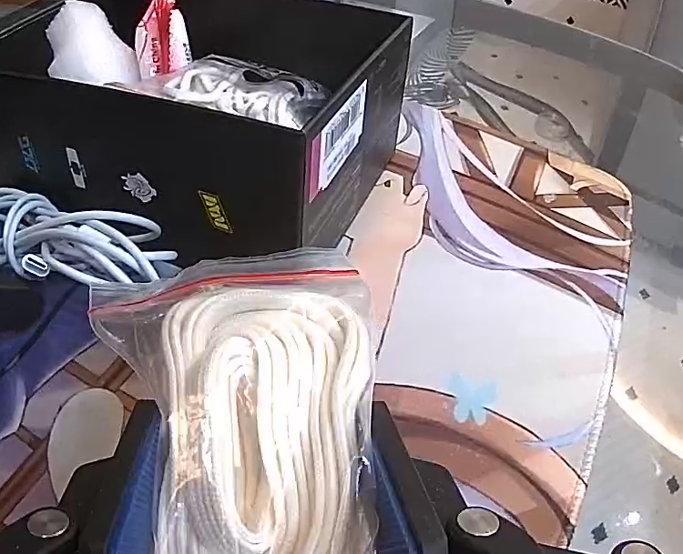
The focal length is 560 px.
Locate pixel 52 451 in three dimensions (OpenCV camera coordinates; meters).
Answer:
(-0.089, 0.055, 0.152)

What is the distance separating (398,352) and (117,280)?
0.097 meters

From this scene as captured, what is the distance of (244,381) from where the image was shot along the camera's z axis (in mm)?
114

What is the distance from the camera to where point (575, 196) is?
0.273 metres

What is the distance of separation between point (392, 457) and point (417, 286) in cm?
12.6

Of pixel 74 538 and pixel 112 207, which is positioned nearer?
pixel 74 538

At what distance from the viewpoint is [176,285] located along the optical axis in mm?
146

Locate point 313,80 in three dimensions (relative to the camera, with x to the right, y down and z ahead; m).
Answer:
(-0.012, -0.096, 0.261)

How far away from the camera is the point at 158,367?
121mm

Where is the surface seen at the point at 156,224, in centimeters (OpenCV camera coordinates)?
(-6.8, -2.0, 19.8)

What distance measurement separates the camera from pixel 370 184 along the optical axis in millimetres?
245

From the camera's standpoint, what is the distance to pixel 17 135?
0.655ft

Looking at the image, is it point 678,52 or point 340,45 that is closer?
point 340,45

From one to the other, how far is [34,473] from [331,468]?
0.105 m

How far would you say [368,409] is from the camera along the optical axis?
11.5cm

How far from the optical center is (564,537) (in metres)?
0.149

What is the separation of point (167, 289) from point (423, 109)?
22.3 cm

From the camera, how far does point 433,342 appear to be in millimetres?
198

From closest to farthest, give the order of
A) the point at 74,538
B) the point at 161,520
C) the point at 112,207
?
the point at 74,538 → the point at 161,520 → the point at 112,207

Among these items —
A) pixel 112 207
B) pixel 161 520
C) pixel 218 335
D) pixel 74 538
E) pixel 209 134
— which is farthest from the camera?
pixel 112 207

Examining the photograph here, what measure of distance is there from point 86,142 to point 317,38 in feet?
0.400

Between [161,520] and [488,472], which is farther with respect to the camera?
[488,472]

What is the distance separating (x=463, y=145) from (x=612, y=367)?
148 millimetres
